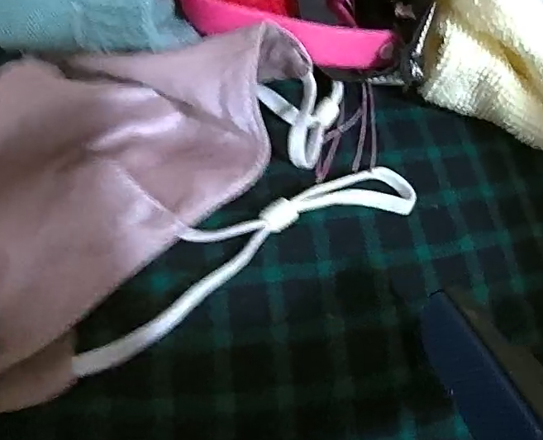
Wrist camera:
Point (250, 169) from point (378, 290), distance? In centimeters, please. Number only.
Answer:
4.8
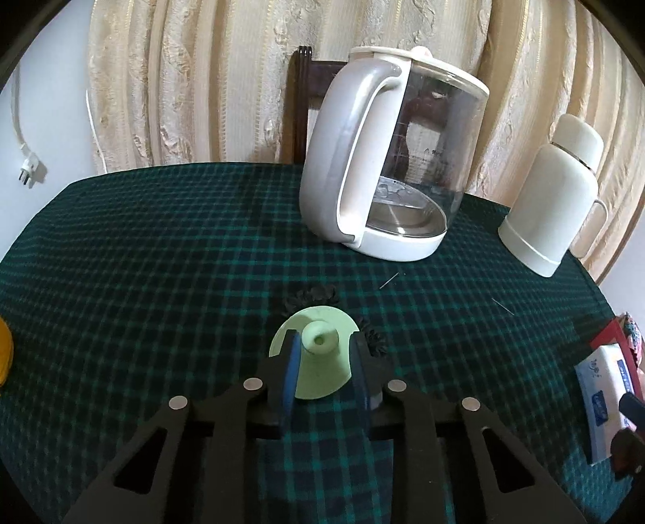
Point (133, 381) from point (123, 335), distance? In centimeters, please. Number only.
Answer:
3.8
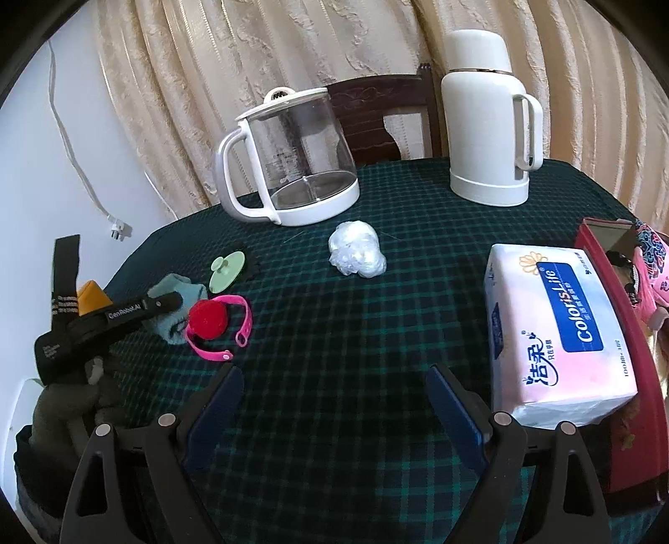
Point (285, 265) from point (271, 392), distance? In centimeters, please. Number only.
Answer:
15.5
